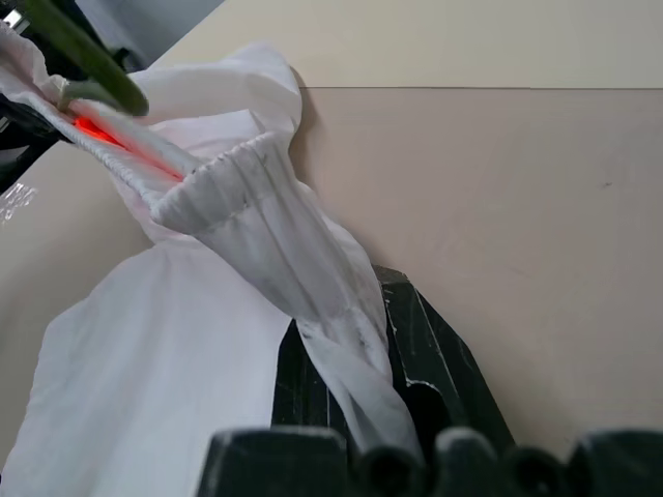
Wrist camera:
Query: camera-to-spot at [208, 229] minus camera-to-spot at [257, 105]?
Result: -6.2 inches
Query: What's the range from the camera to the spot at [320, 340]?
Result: 2.4 inches
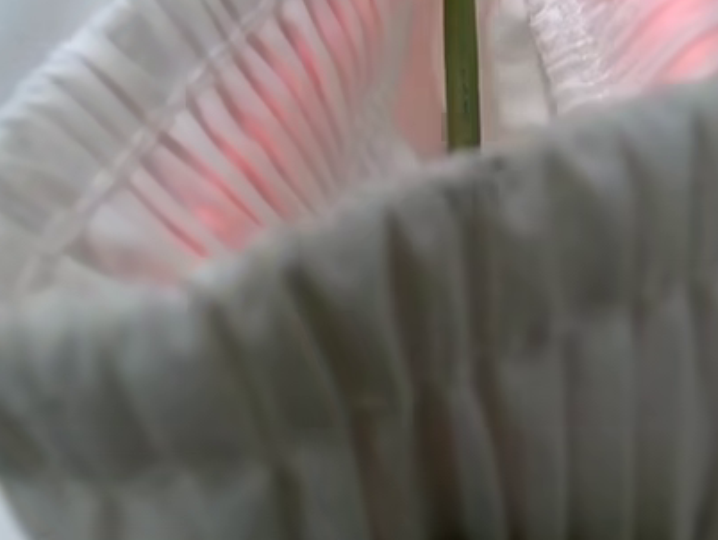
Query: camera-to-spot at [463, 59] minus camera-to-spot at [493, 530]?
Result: 3.0 inches
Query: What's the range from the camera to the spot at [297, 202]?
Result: 5.0 inches
